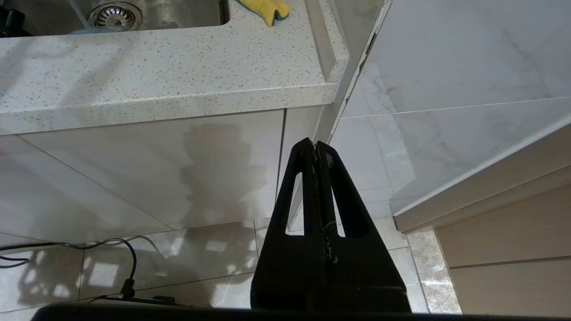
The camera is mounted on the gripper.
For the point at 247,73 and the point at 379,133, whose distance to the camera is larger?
Seen from the camera, of the point at 247,73 and the point at 379,133 the further one is the point at 379,133.
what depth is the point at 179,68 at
Relative to the camera, the point at 179,68 sits at a depth of 30.3 cm.
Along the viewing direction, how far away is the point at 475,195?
The scene depth at the point at 475,195 is 64.1 cm.
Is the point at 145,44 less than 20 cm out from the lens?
No
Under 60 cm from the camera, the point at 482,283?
No
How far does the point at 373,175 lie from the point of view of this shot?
Along the camera's viewing axis, the point at 373,175 is 59.0 cm out.
